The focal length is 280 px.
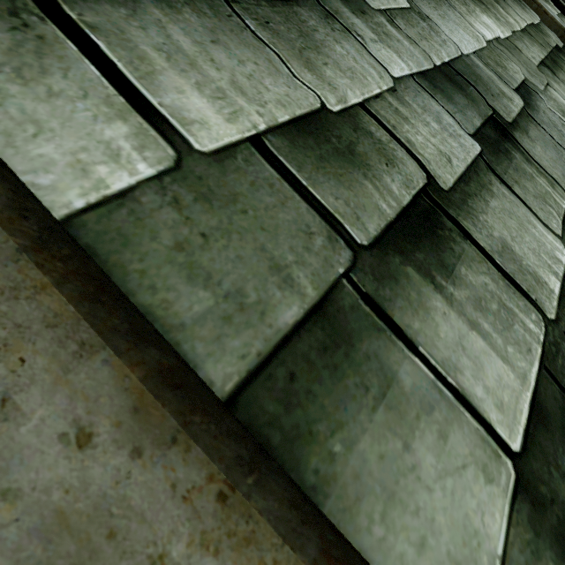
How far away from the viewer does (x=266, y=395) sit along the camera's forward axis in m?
0.65

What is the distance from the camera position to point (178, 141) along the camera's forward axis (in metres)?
0.81

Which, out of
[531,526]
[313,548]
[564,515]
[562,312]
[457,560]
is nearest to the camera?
[313,548]

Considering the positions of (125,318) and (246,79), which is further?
(246,79)

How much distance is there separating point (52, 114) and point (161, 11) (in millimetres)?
664

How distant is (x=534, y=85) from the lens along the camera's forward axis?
2.96 m

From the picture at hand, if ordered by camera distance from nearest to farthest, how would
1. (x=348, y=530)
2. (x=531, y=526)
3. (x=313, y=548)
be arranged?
(x=313, y=548), (x=348, y=530), (x=531, y=526)

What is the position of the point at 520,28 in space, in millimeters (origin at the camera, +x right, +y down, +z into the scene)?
(3364, -3588, 3994)

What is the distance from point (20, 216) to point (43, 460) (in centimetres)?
37

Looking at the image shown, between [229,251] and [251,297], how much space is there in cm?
14

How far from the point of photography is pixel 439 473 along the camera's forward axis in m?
0.74

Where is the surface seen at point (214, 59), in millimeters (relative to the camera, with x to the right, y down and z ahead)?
(-247, -814, 1031)

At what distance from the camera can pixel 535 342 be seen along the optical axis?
114cm

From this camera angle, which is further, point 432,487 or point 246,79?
point 246,79

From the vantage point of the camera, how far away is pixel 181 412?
0.44 metres

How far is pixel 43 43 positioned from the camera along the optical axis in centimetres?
77

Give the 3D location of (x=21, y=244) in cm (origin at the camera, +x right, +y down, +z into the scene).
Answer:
(-41, -6, 45)

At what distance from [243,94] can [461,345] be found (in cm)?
117

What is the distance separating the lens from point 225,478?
434mm

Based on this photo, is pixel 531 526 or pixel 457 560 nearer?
pixel 457 560

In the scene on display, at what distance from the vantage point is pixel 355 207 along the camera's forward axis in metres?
1.01

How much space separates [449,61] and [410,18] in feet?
1.48

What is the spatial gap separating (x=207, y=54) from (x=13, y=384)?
1.16m
